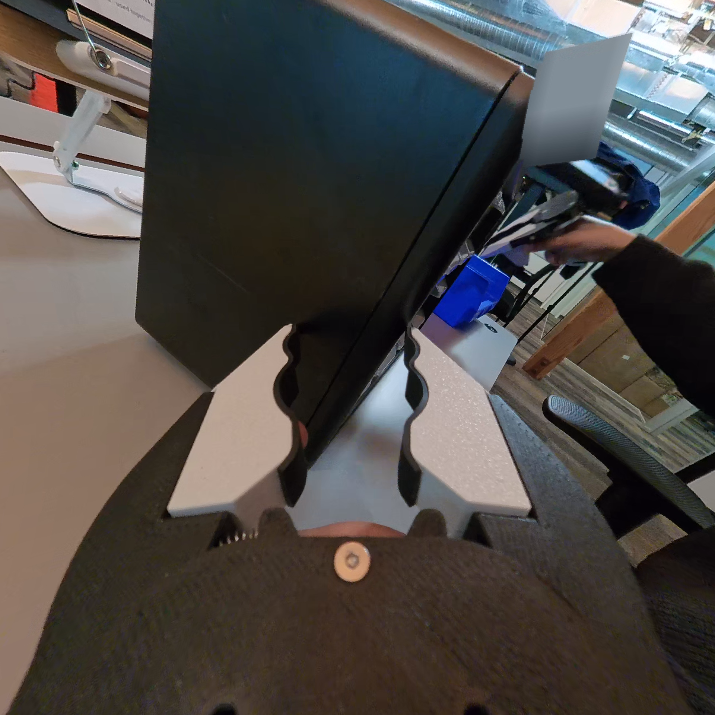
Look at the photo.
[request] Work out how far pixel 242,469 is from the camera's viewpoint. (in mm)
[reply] 69
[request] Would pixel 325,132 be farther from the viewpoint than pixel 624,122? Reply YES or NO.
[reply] NO
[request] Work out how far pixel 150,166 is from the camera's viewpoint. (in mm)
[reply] 152
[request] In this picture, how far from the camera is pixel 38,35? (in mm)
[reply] 190
